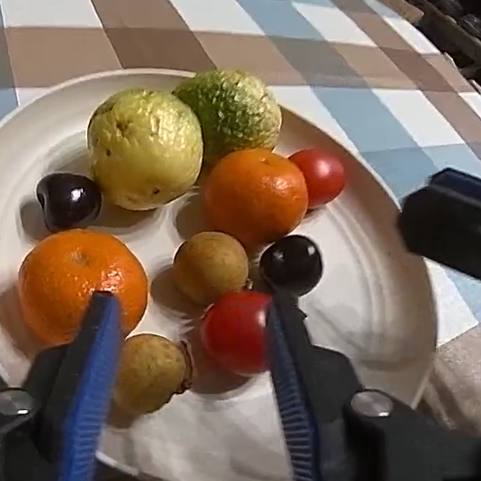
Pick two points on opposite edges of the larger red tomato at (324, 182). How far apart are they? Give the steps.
Actual span ≈ 3.0 cm
Endpoints: (310, 149), (332, 201)
Span in the image = sqrt((332 - 310)^2 + (201 - 149)^2) = 56 px
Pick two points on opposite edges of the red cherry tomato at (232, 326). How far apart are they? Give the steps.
Actual span ≈ 3.2 cm
Endpoints: (231, 374), (234, 291)
Span in the image = sqrt((234 - 231)^2 + (374 - 291)^2) = 83 px
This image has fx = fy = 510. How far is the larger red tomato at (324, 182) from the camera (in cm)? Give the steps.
Distance from the camera = focal length * actual span / span in the image = 510 * 3.0 / 56 = 27.3 cm
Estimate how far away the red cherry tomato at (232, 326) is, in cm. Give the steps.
Distance from the camera = focal length * actual span / span in the image = 510 * 3.2 / 83 = 19.7 cm
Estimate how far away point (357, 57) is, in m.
0.46
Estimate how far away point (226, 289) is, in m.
0.20
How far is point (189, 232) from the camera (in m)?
0.24
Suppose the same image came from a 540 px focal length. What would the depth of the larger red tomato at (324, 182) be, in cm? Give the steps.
Distance from the camera = focal length * actual span / span in the image = 540 * 3.0 / 56 = 28.9 cm
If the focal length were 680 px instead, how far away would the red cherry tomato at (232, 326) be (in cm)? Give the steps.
Distance from the camera = focal length * actual span / span in the image = 680 * 3.2 / 83 = 26.2 cm
